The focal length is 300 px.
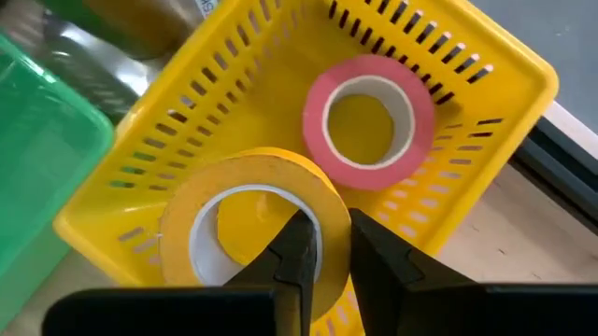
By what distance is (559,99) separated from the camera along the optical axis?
160mm

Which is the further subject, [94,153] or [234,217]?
[234,217]

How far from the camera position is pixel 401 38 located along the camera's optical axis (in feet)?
0.429

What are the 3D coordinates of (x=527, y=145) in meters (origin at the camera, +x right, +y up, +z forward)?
(0.105, 0.011, 0.143)

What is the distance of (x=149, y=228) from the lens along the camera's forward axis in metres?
0.128

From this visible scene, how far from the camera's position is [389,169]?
0.131 meters

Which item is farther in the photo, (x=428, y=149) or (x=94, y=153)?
(x=428, y=149)

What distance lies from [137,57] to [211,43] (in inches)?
2.39

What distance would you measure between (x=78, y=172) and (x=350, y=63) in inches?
4.42

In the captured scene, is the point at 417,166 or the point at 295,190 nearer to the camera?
the point at 295,190

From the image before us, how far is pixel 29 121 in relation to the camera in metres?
0.156

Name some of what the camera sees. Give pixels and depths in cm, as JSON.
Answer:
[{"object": "pink tape roll", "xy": [369, 79], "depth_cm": 13.4}, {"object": "yellow basket", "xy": [486, 70], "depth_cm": 11.5}, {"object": "yellow tape roll", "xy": [248, 182], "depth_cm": 8.8}]

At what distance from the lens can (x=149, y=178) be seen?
0.131 meters

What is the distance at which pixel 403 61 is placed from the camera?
142mm

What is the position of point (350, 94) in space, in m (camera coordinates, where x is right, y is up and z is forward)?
(0.023, 0.038, 0.155)

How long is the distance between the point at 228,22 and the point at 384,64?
6.7cm

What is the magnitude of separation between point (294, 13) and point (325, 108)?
0.048 metres

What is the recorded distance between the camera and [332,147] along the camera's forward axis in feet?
0.435
